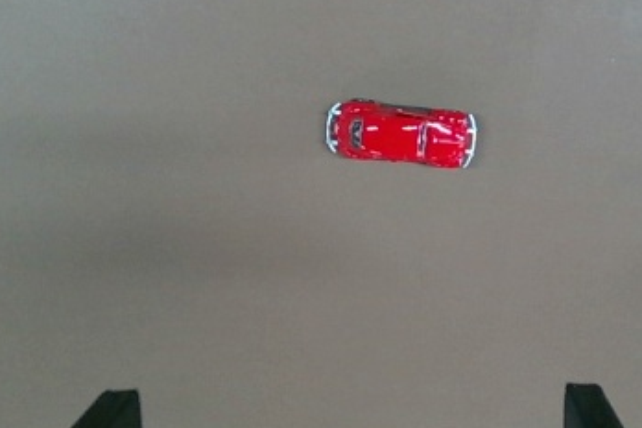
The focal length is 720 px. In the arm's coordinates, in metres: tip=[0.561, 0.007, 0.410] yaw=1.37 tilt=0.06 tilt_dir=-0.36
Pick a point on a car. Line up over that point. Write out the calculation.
Car: at (366, 130)
Going straight down, the gripper lands at: (393, 137)
Offset right in the picture ≈ -0.021 m
Offset up in the picture ≈ 0.006 m
Picture right, in the arm's axes = (cos(yaw), sin(yaw)) = (cos(1.37), sin(1.37)) = (0.199, 0.980)
Picture up, in the arm's axes = (-sin(yaw), cos(yaw)) = (-0.980, 0.199)
Move = offset right × picture right + offset up × picture up = -0.021 × (0.199, 0.980) + 0.006 × (-0.980, 0.199) = (-0.010, -0.019) m
Target = tip + move = (0.561, 0.007) + (-0.010, -0.019) = (0.551, -0.012) m
Length of the move = √((-0.010)² + (-0.019)²) = 0.021 m
Lined up before the move (within 0.02 m)? 0.021 ≥ 0.02, so no
